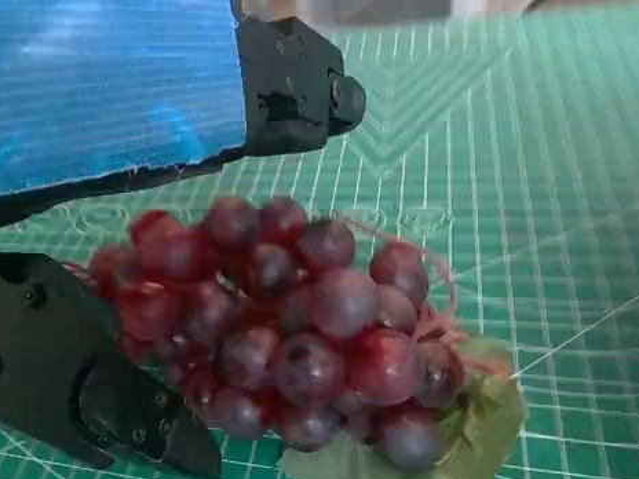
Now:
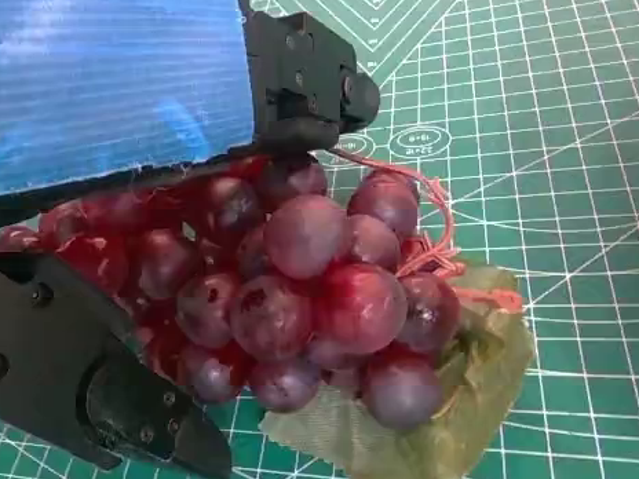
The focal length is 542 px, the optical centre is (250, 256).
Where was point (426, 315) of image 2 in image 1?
[435, 376]
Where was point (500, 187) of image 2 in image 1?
[494, 268]
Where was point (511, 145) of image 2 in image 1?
[505, 230]
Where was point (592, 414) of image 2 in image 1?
[567, 473]
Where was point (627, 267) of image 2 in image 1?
[600, 348]
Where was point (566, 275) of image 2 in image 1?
[549, 351]
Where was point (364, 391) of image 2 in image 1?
[375, 437]
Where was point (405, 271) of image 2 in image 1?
[417, 336]
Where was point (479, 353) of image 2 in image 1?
[476, 412]
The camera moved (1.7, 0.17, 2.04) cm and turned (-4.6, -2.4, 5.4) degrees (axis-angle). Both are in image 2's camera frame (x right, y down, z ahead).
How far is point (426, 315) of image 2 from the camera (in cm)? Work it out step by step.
Same point in image 1: (435, 376)
Lens distortion: small
With the camera's turn undone = (435, 376) rotated by (4.6, 2.4, -5.4) degrees = (467, 314)
Parallax in x = 467 - 426 = 41 px
Pixels from centre = 467 - 250 = 217 px
Depth = (focal length * move right - pixels from centre * move ahead) / parallax = (542 * 1.7 - 217 * 2.04) / 41 = (921.4 - 442.68) / 41 = 478.72 / 41 = 11.7 cm
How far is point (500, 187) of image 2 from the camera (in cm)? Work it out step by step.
Same point in image 1: (494, 268)
Lens distortion: small
With the camera's turn undone = (494, 268) rotated by (4.6, 2.4, -5.4) degrees = (521, 200)
Parallax in x = 521 - 500 = 21 px
Pixels from centre = 521 - 250 = 271 px
Depth = (focal length * move right - pixels from centre * move ahead) / parallax = (542 * 1.7 - 271 * 2.04) / 21 = (921.4 - 552.84) / 21 = 368.56 / 21 = 17.6 cm
